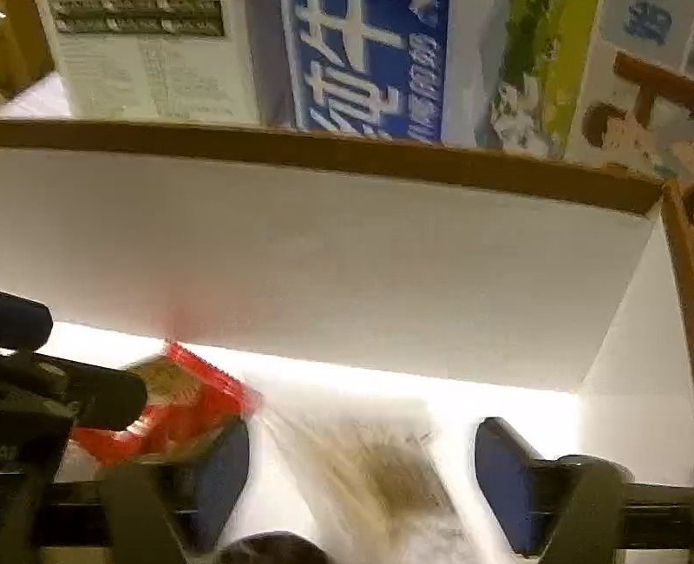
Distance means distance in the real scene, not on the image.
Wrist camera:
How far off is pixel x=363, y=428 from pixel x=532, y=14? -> Around 16.9 centimeters
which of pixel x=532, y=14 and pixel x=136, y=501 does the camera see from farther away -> Pixel x=532, y=14
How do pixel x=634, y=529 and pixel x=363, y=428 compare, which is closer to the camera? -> Pixel x=634, y=529
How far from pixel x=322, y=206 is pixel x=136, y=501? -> Around 12.6 centimeters
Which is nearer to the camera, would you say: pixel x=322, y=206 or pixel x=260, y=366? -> Pixel x=322, y=206
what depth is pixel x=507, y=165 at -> Around 17.1 centimeters
